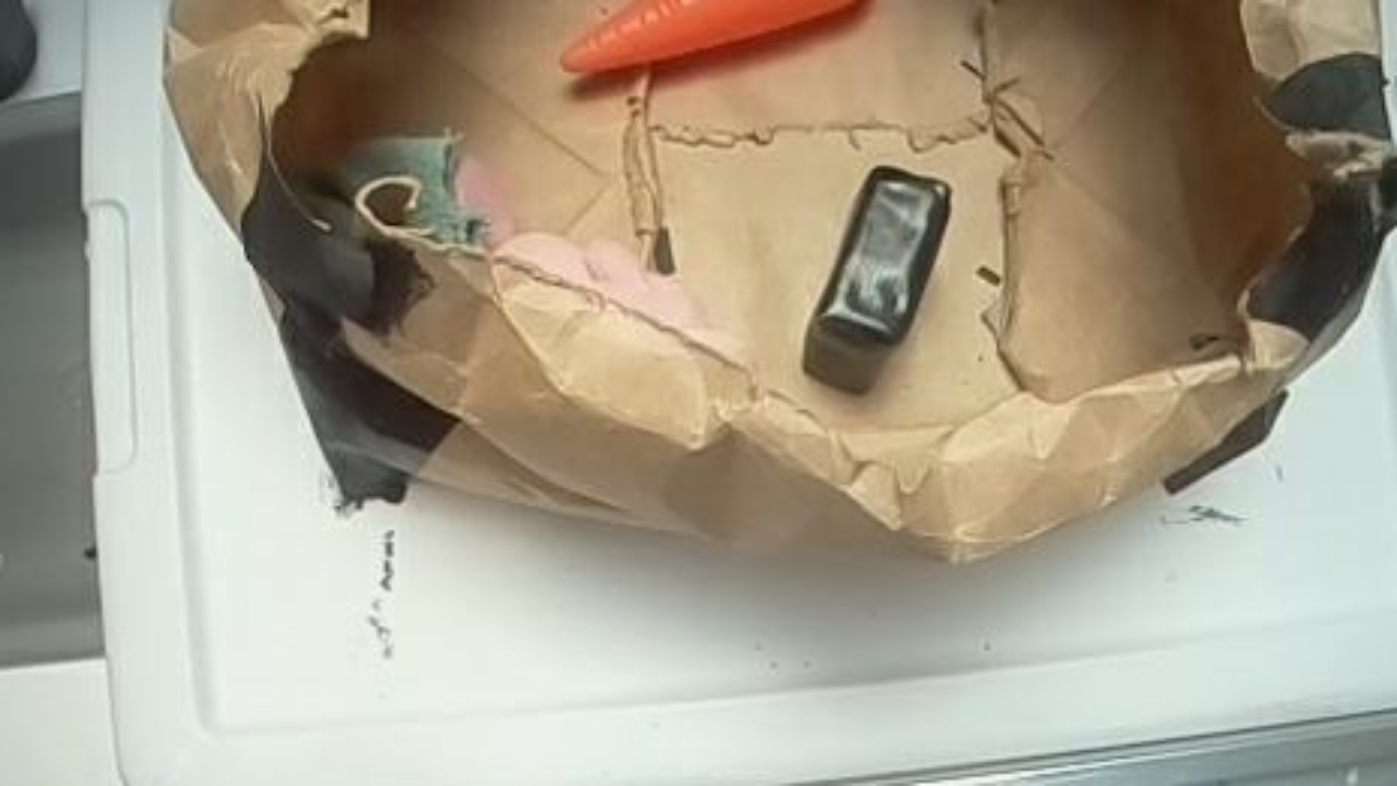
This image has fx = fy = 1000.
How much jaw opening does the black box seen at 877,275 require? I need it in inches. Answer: Somewhere near 1 inch.
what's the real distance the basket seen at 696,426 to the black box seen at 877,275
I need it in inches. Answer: Straight line: 4 inches.
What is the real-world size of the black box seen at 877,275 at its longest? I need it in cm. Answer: 6 centimetres or so.
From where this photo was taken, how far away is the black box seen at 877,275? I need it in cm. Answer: 25 centimetres from the camera.
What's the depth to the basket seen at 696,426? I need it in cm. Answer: 17 centimetres or so.
